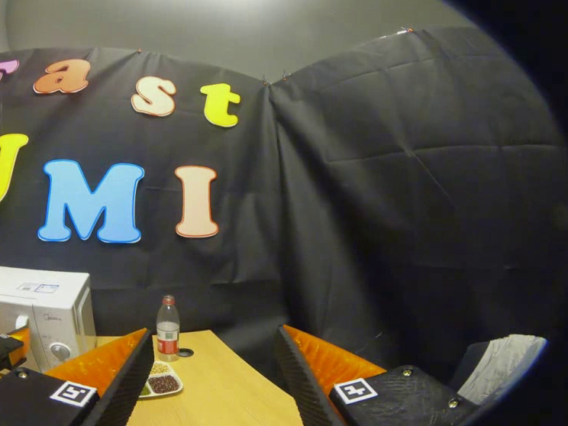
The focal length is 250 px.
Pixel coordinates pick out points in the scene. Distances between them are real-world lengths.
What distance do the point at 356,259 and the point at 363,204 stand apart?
0.22 m

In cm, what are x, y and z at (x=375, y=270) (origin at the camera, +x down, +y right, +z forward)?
(21.5, 33.3, 80.0)

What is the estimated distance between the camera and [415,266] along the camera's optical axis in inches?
28.32

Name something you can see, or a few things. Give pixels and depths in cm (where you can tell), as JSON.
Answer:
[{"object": "oven", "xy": [42, 308], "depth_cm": 22.8}, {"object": "tray", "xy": [160, 382], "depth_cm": 36.4}, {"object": "pale cloth", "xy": [500, 366]}, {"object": "wooden table", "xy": [217, 423]}]

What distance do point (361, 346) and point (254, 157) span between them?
95.8 cm

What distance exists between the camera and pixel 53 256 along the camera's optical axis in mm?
476

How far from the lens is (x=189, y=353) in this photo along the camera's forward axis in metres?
0.55

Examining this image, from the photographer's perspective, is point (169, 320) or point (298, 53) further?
point (298, 53)

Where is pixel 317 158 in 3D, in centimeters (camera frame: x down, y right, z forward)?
(-24.6, 14.2, 96.5)

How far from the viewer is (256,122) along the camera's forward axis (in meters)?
1.09

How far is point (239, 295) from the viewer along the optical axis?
87.0 centimetres

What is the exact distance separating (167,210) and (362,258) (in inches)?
27.90

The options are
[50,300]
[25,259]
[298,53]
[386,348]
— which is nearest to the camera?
[50,300]

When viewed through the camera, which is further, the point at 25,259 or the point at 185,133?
the point at 185,133

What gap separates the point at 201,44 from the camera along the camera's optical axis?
1029 millimetres

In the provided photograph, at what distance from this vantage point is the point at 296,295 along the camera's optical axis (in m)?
0.90

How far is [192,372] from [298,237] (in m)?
0.64

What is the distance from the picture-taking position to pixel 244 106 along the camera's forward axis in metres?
1.07
